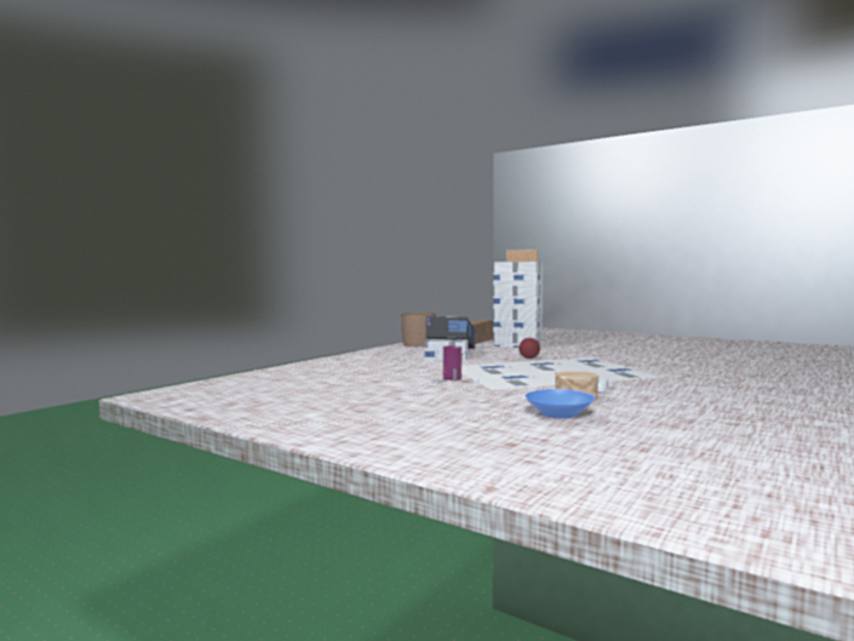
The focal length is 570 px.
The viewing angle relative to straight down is 84°.
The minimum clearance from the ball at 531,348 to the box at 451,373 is 22.2 cm.
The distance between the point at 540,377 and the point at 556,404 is 21.0 cm.
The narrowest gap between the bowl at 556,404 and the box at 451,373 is 19.7 cm.
